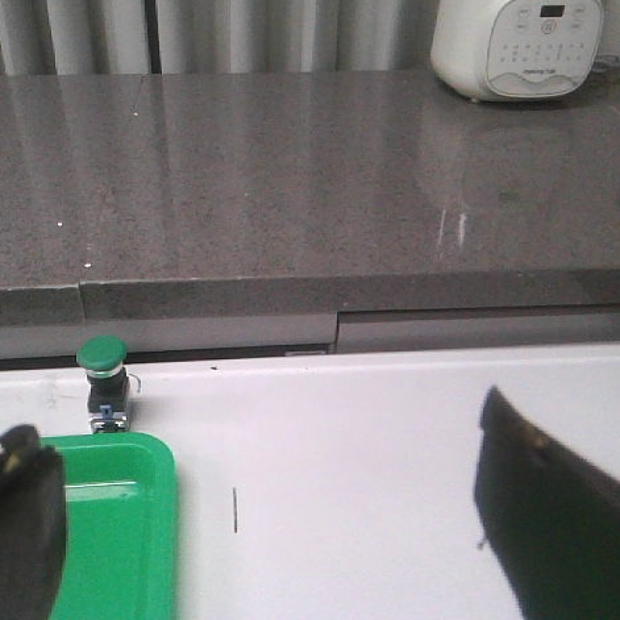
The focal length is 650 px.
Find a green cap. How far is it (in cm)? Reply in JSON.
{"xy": [102, 353], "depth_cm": 50.6}
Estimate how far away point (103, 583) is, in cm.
42.1
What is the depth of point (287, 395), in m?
0.57
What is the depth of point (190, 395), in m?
0.57
